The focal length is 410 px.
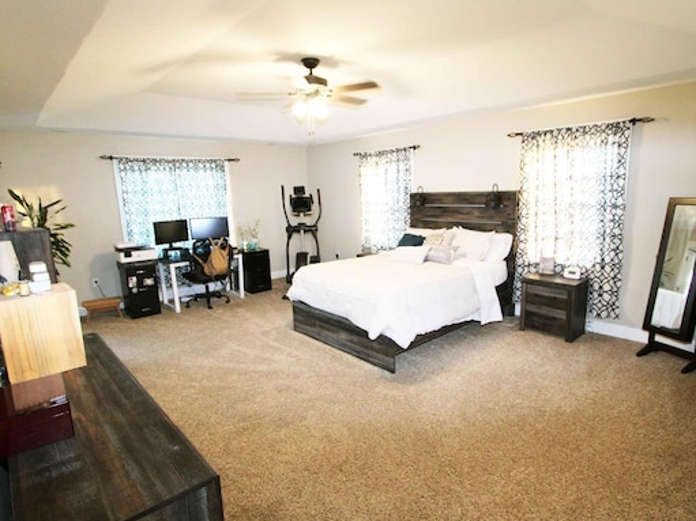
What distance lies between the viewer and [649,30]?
9.18 ft

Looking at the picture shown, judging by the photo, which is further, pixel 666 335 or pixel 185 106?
pixel 185 106

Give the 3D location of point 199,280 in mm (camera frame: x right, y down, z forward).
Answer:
(-2020, 284, 5602)

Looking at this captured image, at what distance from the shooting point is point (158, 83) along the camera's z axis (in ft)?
13.5

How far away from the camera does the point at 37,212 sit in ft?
15.8

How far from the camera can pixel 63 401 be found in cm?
155

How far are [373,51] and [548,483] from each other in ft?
10.6

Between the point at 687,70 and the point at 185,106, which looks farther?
the point at 185,106

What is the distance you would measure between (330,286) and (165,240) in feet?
9.96

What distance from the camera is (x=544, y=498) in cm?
202

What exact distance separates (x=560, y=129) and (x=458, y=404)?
117 inches

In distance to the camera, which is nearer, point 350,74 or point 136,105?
point 350,74

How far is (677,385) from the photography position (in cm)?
302

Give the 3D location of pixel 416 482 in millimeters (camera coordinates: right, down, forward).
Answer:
(371, 1203, 2167)

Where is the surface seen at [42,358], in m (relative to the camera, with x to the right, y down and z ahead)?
(-1.02, 0.33, 1.39)

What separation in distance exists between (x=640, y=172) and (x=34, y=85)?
4.82 meters

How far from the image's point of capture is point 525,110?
437cm

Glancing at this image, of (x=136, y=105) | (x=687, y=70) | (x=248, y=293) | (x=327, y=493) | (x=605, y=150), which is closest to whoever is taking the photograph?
(x=327, y=493)

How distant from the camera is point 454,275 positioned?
3.96 meters

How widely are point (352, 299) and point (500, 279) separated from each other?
1880mm

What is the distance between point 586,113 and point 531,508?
12.0ft

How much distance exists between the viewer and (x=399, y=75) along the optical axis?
160 inches

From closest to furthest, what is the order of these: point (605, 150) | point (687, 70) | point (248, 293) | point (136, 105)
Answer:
point (687, 70) < point (605, 150) < point (136, 105) < point (248, 293)
